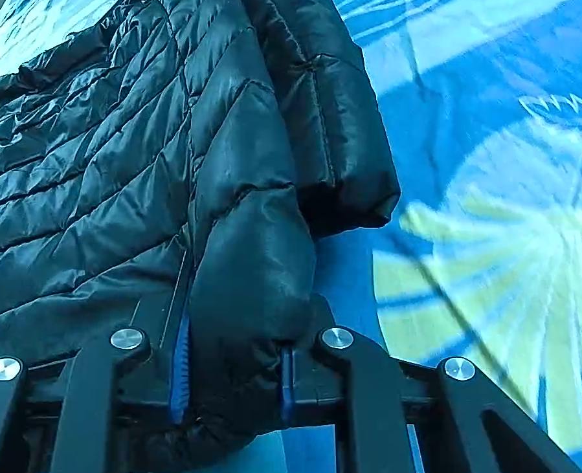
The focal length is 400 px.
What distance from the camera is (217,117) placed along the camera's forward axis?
0.12m

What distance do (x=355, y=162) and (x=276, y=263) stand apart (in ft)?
0.13

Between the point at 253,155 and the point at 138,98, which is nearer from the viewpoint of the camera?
the point at 253,155

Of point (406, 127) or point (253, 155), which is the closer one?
point (253, 155)

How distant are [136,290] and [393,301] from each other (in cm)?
9.8

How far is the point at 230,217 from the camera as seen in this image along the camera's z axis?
0.336ft

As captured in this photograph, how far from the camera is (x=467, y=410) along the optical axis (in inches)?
2.51

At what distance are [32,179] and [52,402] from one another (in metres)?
0.18

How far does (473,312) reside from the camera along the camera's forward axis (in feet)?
0.41

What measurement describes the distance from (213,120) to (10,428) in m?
0.10

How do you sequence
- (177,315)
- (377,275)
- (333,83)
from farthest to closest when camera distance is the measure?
(377,275), (333,83), (177,315)

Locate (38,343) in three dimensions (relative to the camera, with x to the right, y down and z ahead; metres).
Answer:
(-0.109, 0.053, 0.148)

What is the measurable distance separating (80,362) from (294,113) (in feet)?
0.32

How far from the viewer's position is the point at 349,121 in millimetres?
120

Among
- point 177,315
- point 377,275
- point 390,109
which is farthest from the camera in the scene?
point 390,109

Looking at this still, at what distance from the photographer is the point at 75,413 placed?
0.06m

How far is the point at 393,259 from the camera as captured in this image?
0.479 ft

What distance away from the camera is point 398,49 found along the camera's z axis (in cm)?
18.5

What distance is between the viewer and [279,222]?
101 millimetres

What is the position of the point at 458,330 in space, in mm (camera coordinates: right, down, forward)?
(57, 34, 126)

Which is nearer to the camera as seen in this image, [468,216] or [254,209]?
[254,209]

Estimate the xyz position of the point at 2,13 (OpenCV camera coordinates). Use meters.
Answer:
(-1.020, -0.764, 0.973)

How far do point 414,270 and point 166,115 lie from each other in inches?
4.95
